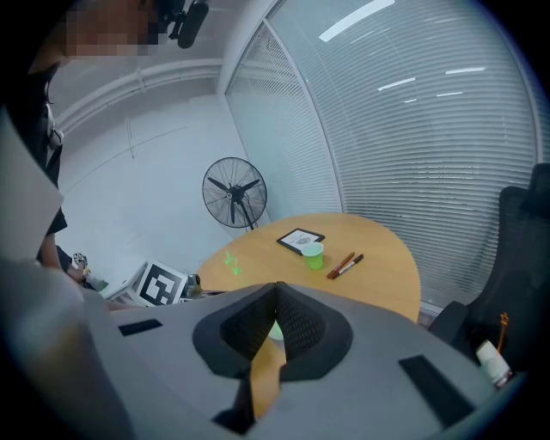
Q1. what is distance between the surface at x=172, y=184 and the surface at x=383, y=276
Measure in cm. Reply in plain English.
A1. About 196.5 centimeters apart.

Q2. is the surface at x=247, y=135 nearer to camera compared to the star near x=230, y=260
(yes/no)
A2. No

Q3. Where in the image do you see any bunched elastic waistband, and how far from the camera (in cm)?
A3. I can't see the bunched elastic waistband here.

